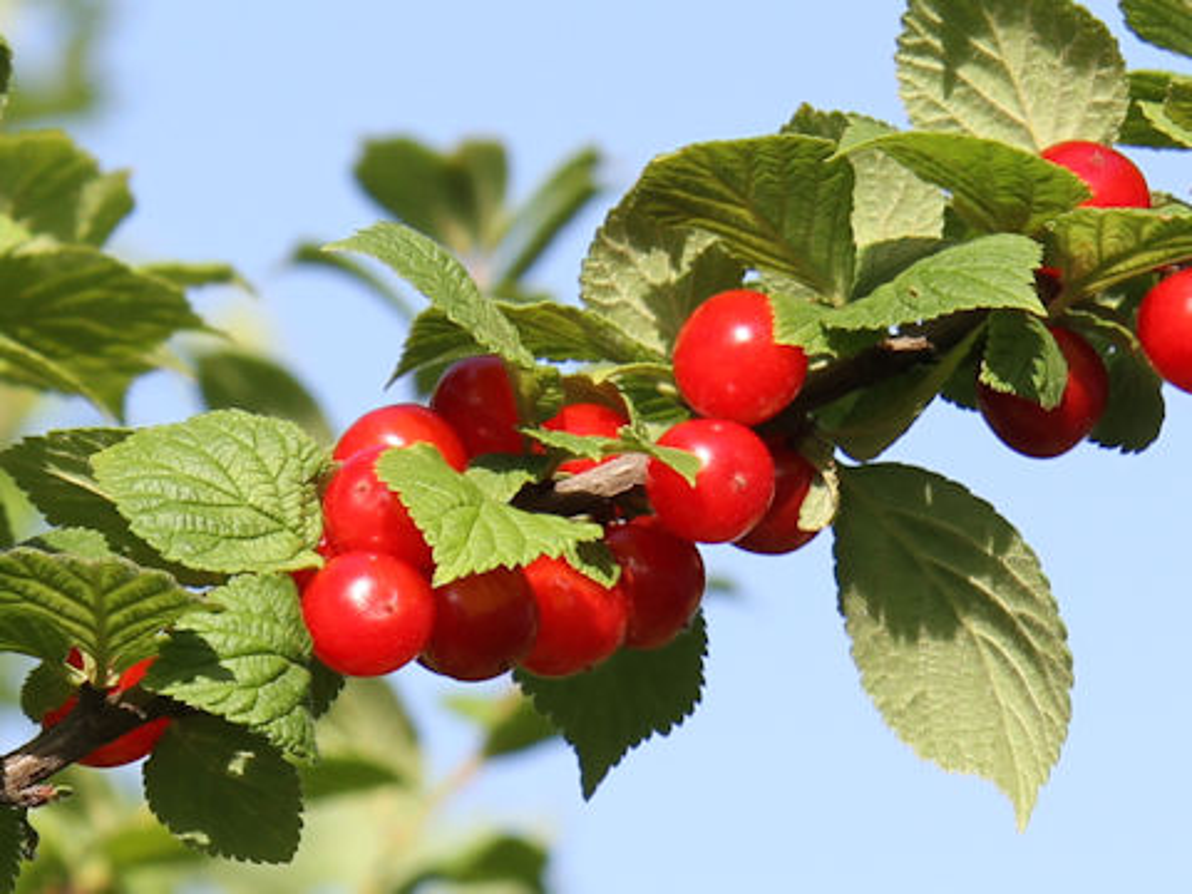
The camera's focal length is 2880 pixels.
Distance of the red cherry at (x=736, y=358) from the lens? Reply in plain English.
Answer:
It's roughly 26.5 cm from the lens.
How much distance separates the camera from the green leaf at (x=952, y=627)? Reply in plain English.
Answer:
Around 28.3 cm.
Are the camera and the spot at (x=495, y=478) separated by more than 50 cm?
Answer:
No.
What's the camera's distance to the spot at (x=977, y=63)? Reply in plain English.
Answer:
Depth: 28.2 cm.
